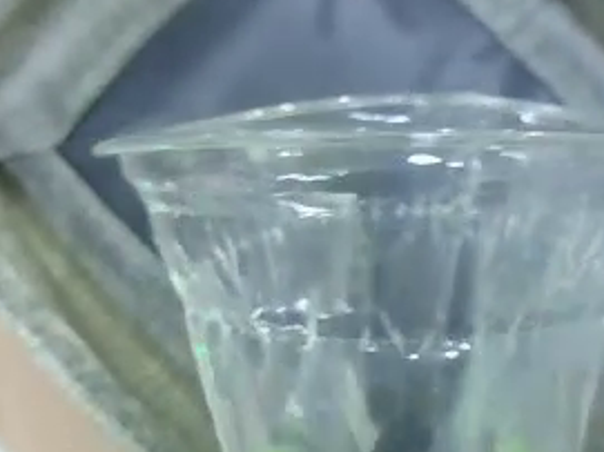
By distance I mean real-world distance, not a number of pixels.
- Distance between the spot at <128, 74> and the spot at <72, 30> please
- About 3.1 cm apart.
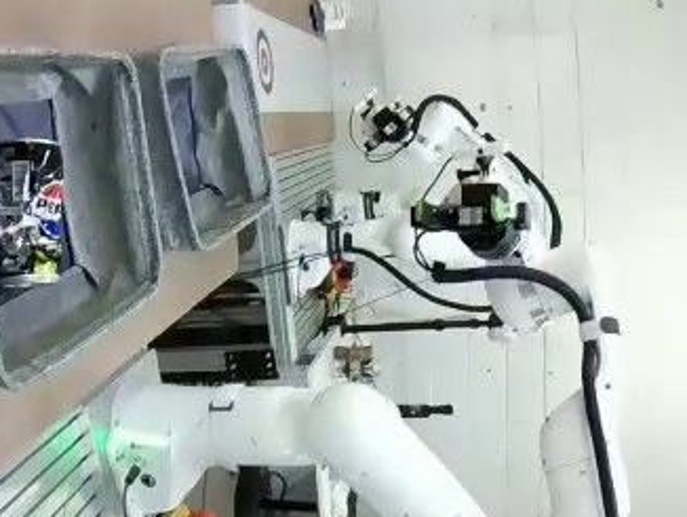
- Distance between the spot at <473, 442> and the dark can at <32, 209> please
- About 383.0 cm apart.
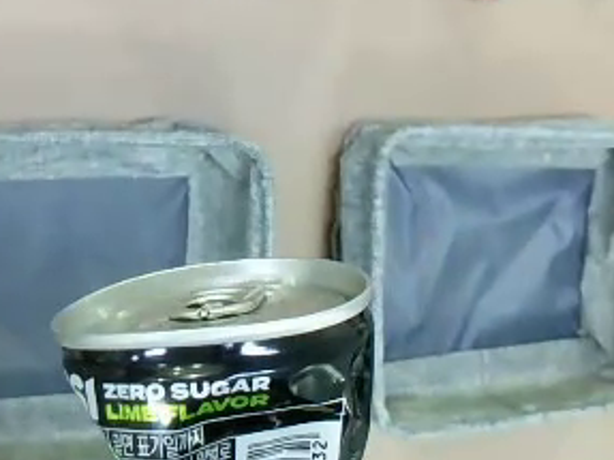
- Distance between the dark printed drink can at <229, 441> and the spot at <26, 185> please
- About 43.6 cm apart.
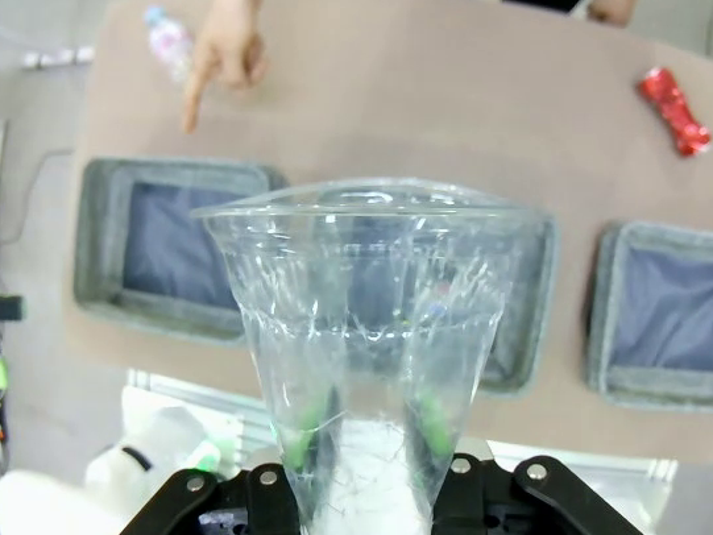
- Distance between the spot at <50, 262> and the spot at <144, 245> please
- About 147.8 cm apart.
